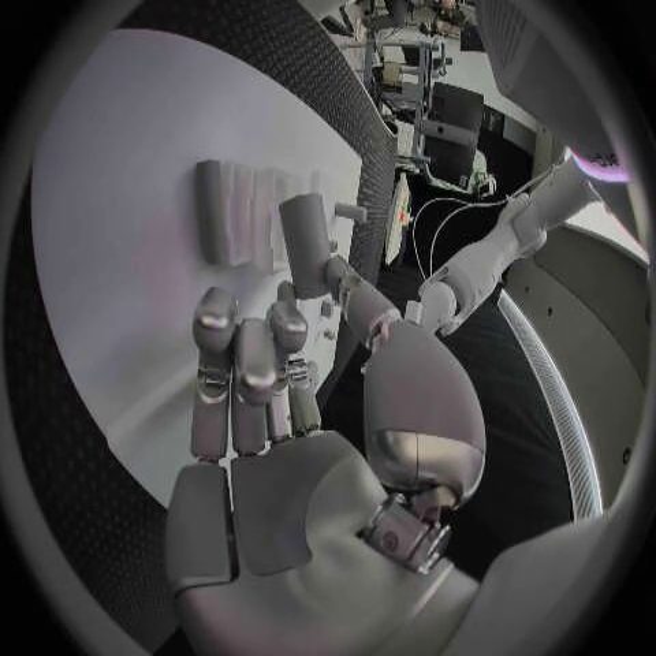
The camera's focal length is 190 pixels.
**Question:** Pick the farther one: point (279, 260) or point (246, 160).
**Answer:** point (279, 260)

**Question:** With point (198, 252) as zero, what's the depth of point (387, 149) in centimeters?
**Answer:** roughly 29.6cm

**Question:** How far is point (246, 160) from point (268, 140) in centimeters?
**Answer:** roughly 2.7cm

**Question:** From the camera's point of view, is point (379, 238) or point (175, 301) farther away?
**Answer:** point (379, 238)

**Question:** Depth reading at point (268, 140) in centimeters?
**Answer:** roughly 11.4cm

